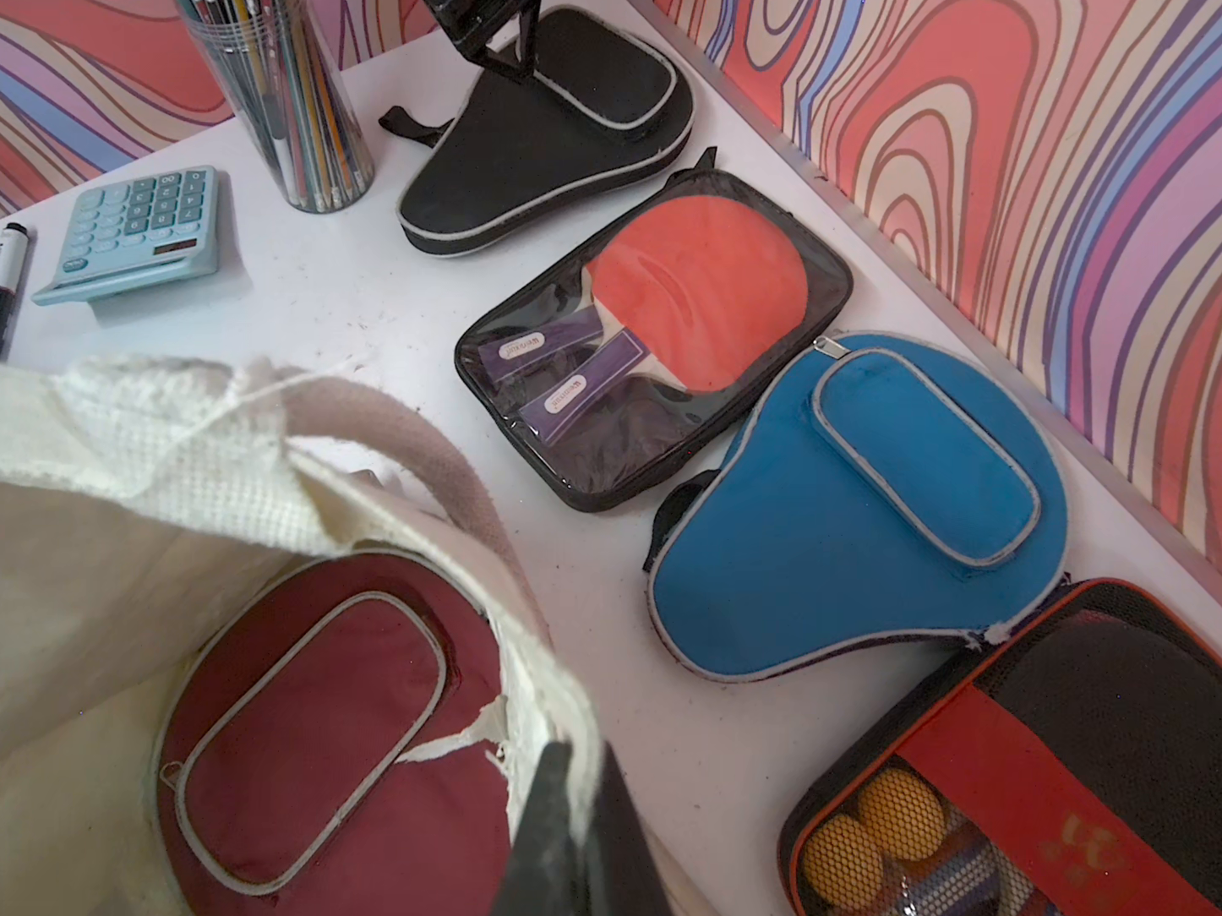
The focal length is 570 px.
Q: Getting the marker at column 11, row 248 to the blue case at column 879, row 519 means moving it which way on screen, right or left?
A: right
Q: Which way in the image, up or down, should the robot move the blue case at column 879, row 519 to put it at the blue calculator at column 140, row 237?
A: up
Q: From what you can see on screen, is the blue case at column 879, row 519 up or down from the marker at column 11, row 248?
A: down
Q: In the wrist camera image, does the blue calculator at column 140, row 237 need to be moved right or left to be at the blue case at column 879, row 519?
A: right
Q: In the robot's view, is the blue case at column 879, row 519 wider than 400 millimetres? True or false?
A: false
